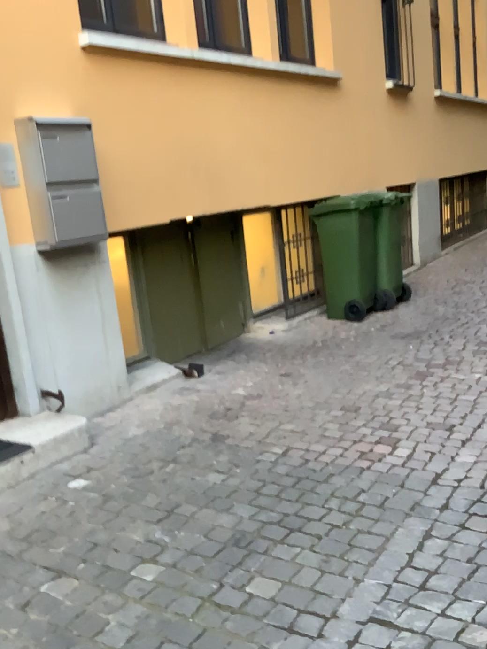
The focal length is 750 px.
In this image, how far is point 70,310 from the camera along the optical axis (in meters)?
4.26

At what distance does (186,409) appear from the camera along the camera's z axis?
14.6 ft

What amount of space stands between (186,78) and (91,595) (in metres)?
3.59

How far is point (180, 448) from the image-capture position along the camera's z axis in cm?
383

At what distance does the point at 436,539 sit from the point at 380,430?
3.96 ft

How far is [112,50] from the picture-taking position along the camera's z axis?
4.51 m

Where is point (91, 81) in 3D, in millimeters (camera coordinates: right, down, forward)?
(-881, -1406, 4419)

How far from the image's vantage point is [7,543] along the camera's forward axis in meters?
2.89

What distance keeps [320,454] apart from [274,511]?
0.64 m

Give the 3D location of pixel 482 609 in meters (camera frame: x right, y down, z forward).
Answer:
(0.73, 0.87, 2.25)

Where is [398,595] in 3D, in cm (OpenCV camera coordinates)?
(50, 88, 240)

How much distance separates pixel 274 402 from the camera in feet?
14.8

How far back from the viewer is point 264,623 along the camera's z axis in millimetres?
2297

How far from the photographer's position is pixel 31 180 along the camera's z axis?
13.1 feet

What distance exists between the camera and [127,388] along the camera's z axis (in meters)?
4.87

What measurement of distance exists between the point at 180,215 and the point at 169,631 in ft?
10.4

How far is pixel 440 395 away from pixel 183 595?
242cm
